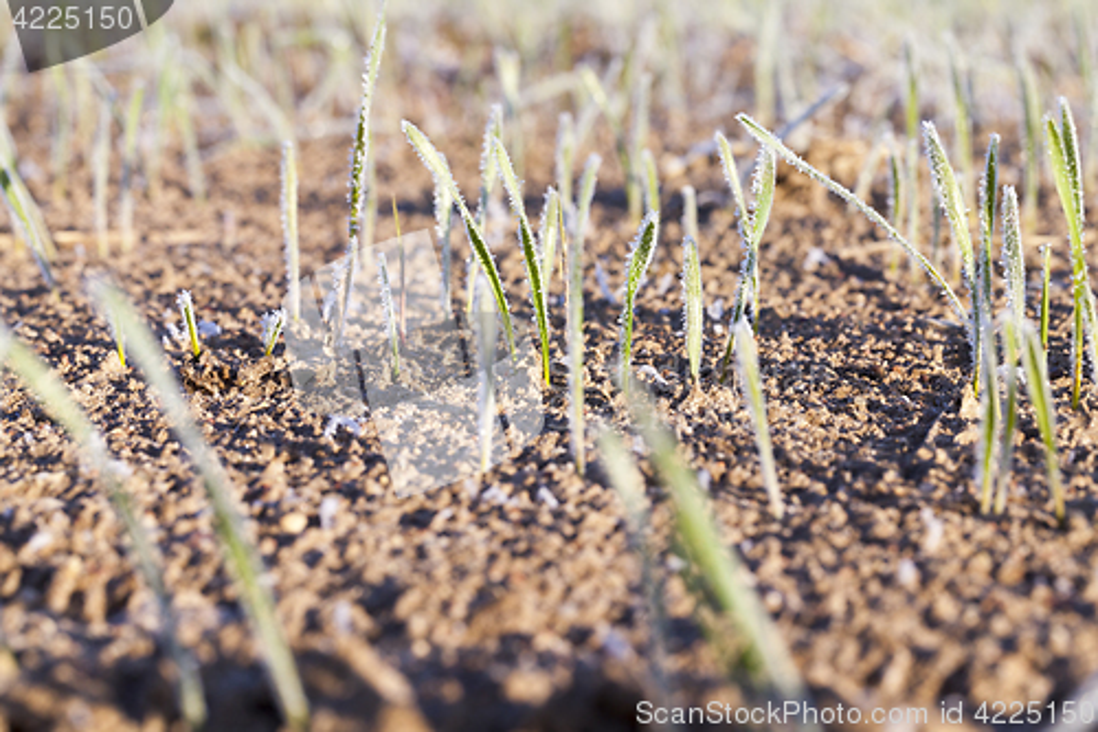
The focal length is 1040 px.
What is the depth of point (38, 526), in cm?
22.0
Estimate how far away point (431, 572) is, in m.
0.21
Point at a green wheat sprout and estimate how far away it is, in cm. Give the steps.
Location: (218, 502)
Edge pixels: (99, 282), (306, 726)
Apparent size = √((306 − 99)² + (726 − 282)²) = 490 px
Actual size ≈ 8.0 cm
Depth = focal length × actual size ÷ apparent size = 1040 × 8.0 ÷ 490 = 17.0 cm
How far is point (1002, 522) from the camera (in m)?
0.22
